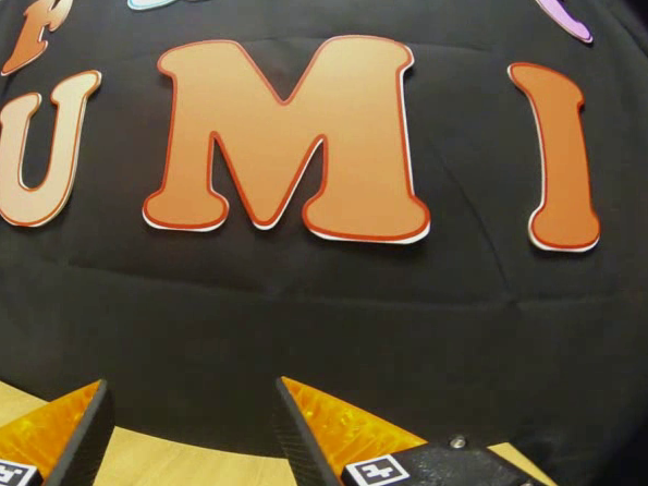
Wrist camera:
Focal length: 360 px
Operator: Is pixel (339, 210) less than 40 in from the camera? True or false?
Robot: true
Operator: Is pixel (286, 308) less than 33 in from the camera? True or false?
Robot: true
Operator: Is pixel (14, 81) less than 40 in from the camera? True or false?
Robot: true
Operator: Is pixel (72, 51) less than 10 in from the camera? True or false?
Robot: false
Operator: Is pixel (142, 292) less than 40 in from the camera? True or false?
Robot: true
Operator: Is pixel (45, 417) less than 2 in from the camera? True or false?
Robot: false
